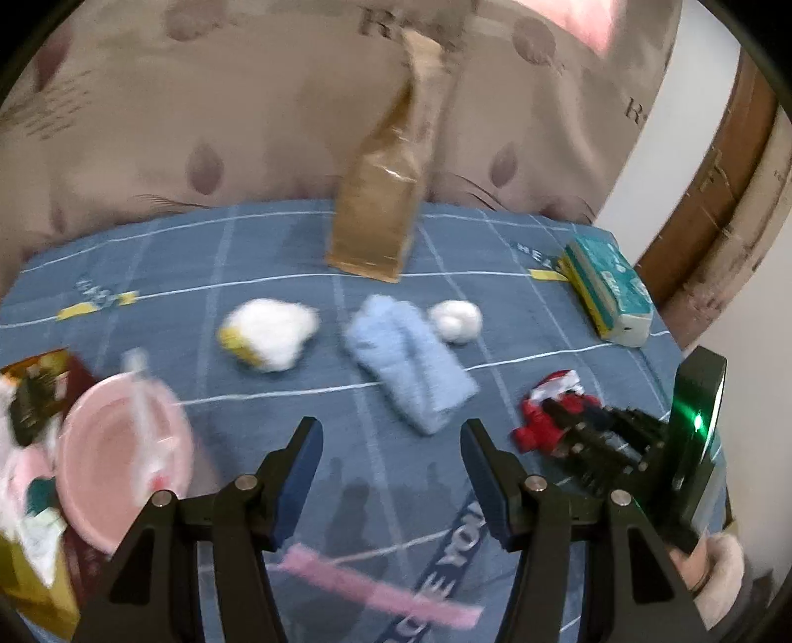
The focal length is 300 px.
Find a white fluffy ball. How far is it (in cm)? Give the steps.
Pixel: (456, 322)
Endpoints: (454, 300), (454, 344)
Size in the image = 344 − 300 = 44 px
Actual size ≈ 3.8 cm
Distance = focal length × actual size ÷ size in the image = 300 × 3.8 ÷ 44 = 25.9 cm
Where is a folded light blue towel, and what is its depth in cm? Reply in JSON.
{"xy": [411, 361], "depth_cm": 22.1}
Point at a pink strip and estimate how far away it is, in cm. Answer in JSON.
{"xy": [376, 589], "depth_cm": 14.4}
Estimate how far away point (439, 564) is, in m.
0.160
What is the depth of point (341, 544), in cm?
16.0
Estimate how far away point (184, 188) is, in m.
0.306
